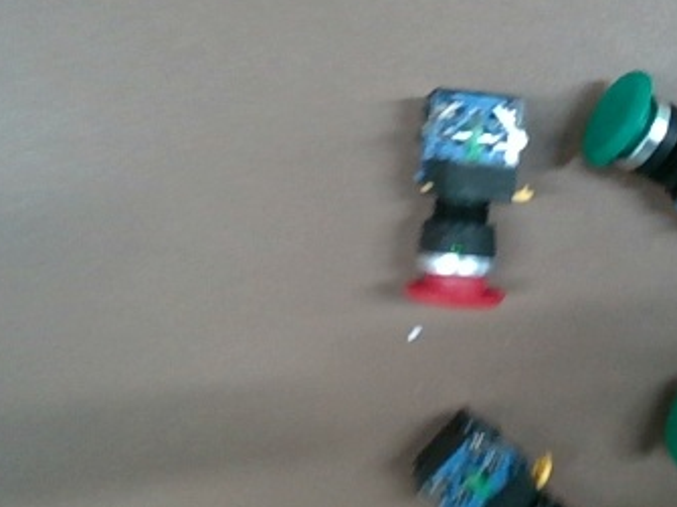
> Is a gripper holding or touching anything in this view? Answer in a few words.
No, no gripper is visible.
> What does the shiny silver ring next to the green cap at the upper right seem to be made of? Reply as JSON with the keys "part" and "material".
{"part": "silver ring", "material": "metal"}
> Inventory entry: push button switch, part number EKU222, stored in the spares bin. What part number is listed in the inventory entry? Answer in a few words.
EKU222
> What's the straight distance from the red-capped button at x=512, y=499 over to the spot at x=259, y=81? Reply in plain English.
A straight line from the red-capped button at x=512, y=499 to the spot at x=259, y=81 would be 0.187 m long.
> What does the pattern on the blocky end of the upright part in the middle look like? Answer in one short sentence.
It is mostly blue with irregular white patches and a little green.
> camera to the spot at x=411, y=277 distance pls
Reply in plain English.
The z-distance from the camera to the spot at x=411, y=277 is 0.313 m.
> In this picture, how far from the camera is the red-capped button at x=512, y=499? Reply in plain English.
From the look of it, the red-capped button at x=512, y=499 is 0.295 m from the camera.
